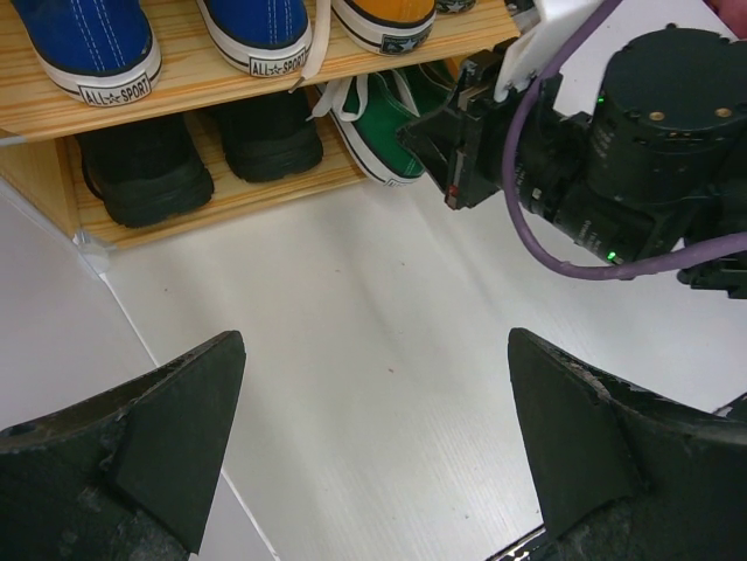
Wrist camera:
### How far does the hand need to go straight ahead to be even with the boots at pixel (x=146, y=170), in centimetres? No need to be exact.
21 centimetres

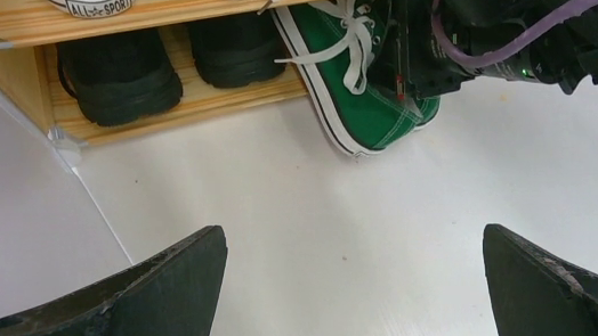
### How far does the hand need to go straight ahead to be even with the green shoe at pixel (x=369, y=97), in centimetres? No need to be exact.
24 centimetres

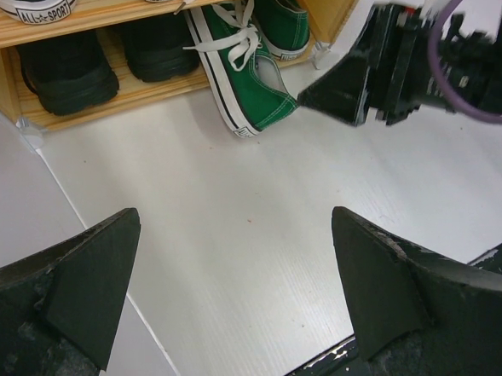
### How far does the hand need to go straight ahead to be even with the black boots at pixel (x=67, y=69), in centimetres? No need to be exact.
22 centimetres

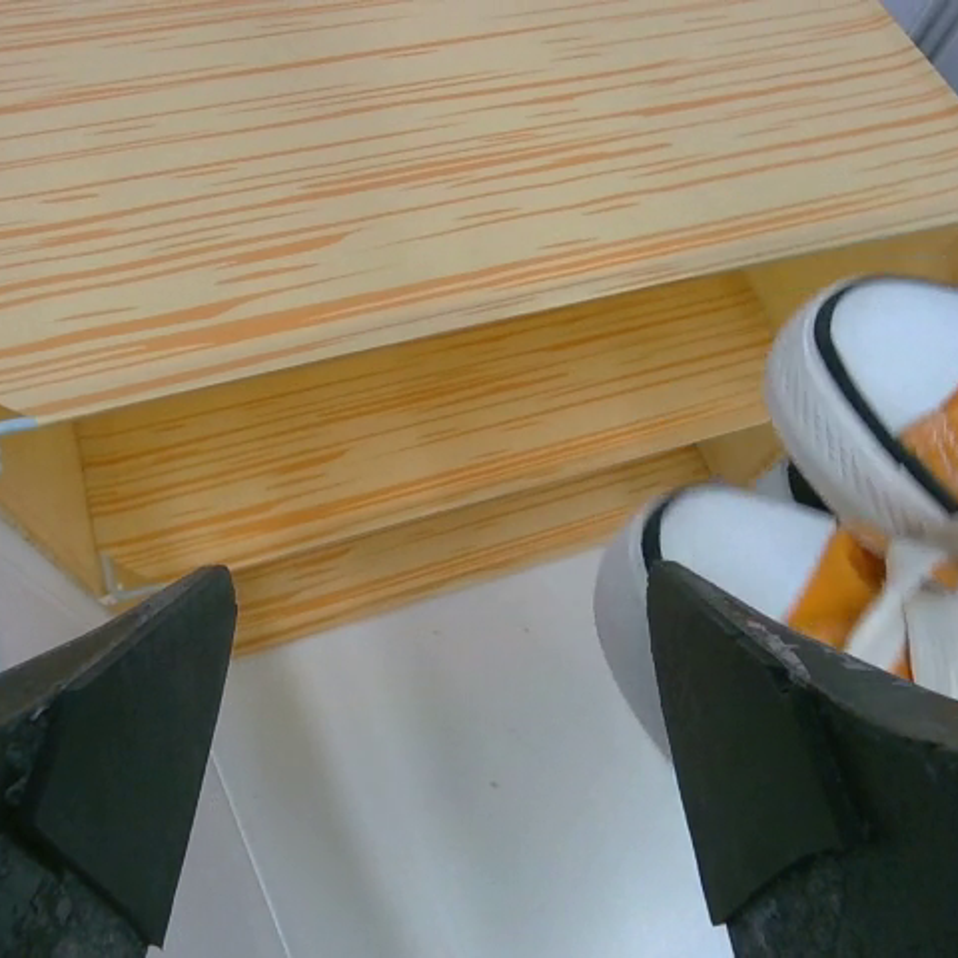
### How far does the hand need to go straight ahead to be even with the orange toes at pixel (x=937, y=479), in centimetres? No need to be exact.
4 centimetres

